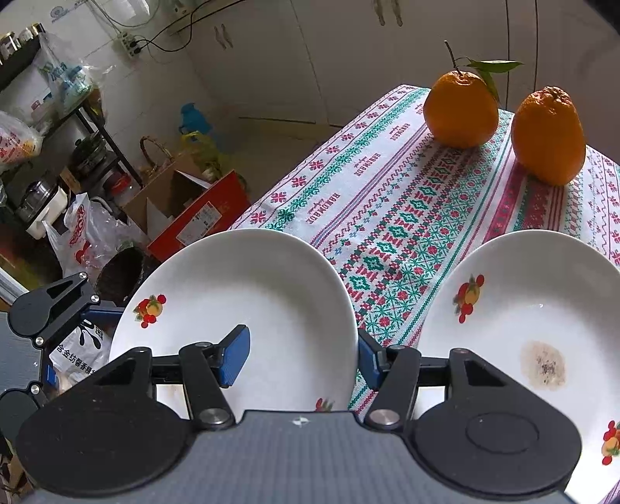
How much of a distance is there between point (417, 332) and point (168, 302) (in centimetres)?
17.4

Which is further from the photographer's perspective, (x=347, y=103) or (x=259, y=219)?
(x=347, y=103)

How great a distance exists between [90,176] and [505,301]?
1474 millimetres

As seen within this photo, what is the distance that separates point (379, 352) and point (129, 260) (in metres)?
0.93

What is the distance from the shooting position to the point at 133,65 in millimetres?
1057

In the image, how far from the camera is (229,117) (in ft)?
5.10

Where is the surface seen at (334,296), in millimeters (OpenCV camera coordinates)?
(18, 15, 149)

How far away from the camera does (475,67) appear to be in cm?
17.9

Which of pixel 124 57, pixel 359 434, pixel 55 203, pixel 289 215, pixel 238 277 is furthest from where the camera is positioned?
pixel 124 57

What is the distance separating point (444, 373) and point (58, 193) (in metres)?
1.32

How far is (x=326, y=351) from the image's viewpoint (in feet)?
0.48

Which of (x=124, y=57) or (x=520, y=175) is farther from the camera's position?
(x=124, y=57)

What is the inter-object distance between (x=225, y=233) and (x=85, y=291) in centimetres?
13.5

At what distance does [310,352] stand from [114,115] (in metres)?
1.62

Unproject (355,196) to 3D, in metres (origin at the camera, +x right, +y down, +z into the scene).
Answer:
(0.049, -0.061, 0.245)

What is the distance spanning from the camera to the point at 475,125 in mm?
208

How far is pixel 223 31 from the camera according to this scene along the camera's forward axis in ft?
3.28

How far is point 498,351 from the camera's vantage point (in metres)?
0.14

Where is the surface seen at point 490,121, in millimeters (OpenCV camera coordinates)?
(180, -136, 203)

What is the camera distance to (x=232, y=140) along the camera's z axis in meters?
1.56

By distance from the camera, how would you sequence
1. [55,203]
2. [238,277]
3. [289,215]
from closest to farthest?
1. [238,277]
2. [289,215]
3. [55,203]

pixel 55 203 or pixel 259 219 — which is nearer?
pixel 259 219

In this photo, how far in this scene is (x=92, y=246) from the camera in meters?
0.87
